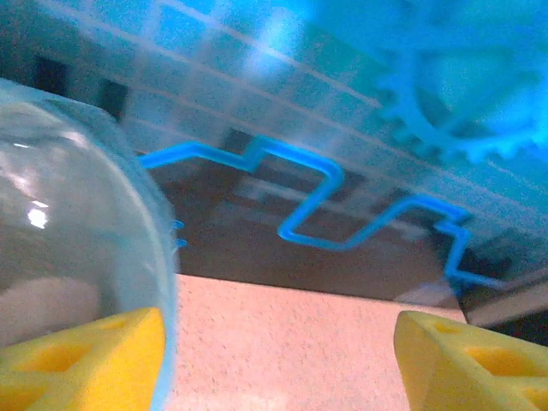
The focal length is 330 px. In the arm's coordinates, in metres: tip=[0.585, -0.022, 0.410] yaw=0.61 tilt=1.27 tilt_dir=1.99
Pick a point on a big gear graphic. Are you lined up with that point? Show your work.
Big gear graphic: at (454, 112)
Going straight down, the gripper lands: below the image
Gap right in the image ≈ 0.186 m
Gap up in the image ≈ 0.245 m
Image right, in the arm's axes = (cos(yaw), sin(yaw)) = (cos(0.61), sin(0.61)) = (0.820, 0.573)
Image up, in the arm's axes = (-sin(yaw), cos(yaw)) = (-0.573, 0.820)
Move = gap right × image right + gap up × image up = 0.186 × (0.820, 0.573) + 0.245 × (-0.573, 0.820) = (0.012, 0.307) m
Goal = tip + move = (0.585, -0.022) + (0.012, 0.307) = (0.597, 0.285) m
Distance to move = √(0.012² + 0.307²) = 0.307 m
Lined up (within 0.02 m)? 0.307 ≥ 0.02, so no
